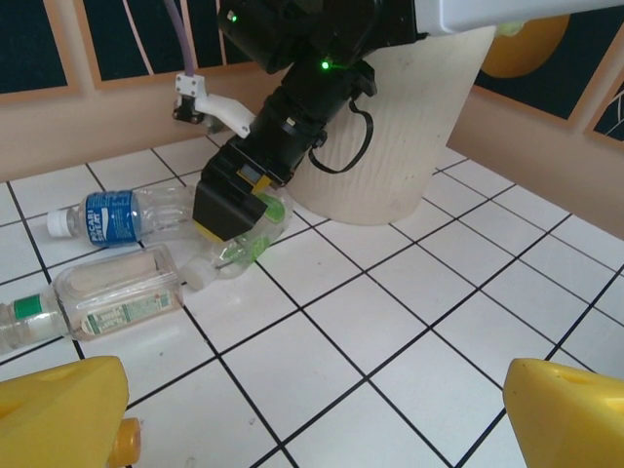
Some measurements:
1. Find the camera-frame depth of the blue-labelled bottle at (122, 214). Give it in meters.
Approximately 0.418 m.
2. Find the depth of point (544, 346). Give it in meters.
Approximately 0.413 m.
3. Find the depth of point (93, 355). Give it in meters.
Approximately 0.347 m.
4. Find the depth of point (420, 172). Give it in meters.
Approximately 0.472 m.
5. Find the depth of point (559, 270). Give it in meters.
Approximately 0.513 m.
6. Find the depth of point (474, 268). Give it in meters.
Approximately 0.497 m.
